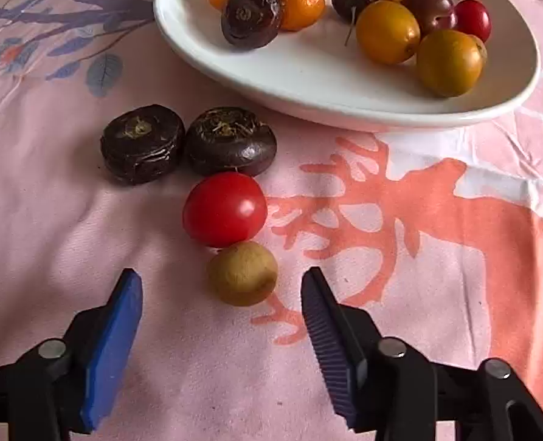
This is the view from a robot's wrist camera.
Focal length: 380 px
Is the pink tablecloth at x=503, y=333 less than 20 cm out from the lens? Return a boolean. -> True
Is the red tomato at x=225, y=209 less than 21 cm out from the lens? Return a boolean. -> True
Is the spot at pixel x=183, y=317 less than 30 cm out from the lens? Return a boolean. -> True
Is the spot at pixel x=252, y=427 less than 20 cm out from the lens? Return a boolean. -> True
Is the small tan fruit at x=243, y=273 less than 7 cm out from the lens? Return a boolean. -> False
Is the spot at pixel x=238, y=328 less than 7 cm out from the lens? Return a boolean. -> False
